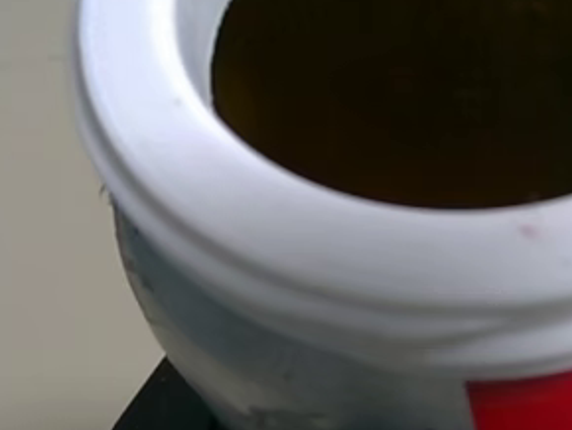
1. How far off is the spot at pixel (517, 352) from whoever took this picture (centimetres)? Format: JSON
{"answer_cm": 4.8}
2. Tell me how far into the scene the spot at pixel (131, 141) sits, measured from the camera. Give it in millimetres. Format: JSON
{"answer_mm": 55}
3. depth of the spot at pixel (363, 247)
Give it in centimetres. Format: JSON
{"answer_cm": 4.9}
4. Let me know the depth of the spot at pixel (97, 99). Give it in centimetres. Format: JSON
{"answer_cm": 5.8}
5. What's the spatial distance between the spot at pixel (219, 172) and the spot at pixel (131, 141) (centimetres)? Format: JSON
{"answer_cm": 0.7}
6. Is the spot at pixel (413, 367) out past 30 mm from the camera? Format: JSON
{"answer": true}
